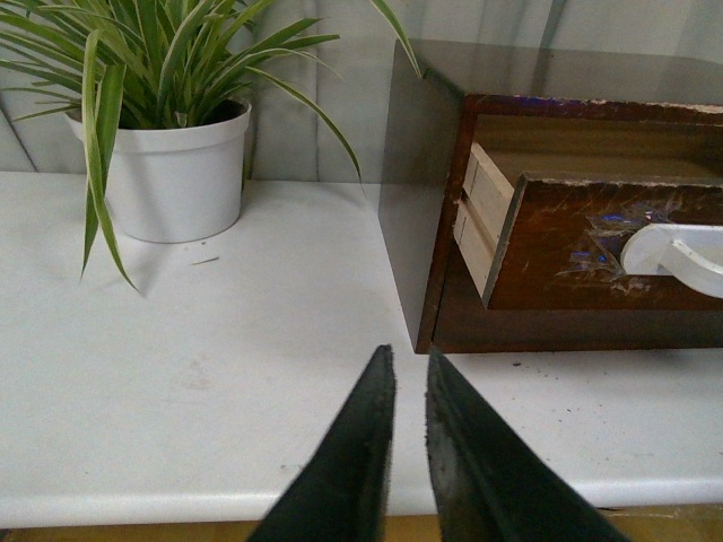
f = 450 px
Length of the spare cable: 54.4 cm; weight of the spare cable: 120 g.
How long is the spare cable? The spare cable is 54.4 cm long.
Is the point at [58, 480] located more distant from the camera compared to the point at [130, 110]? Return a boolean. false
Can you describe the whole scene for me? A potted plant with long, striped green leaves stands at the left of a white surface, and a worn dark wooden box with a partly open drawer sits at the right. The drawer has a white handle, and a pale curtain-like backdrop hangs behind everything. Two dark, blurry gripper fingers reach in from the bottom.
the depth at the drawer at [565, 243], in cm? 22.3cm
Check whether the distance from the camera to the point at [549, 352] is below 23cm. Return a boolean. false
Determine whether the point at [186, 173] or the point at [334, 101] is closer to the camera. the point at [186, 173]
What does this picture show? It shows a white surface with a leafy green plant in a white pot and a dark brown wooden box with a partly open drawer, seen past two dark gripper fingers.
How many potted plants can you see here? There is one potted plant.
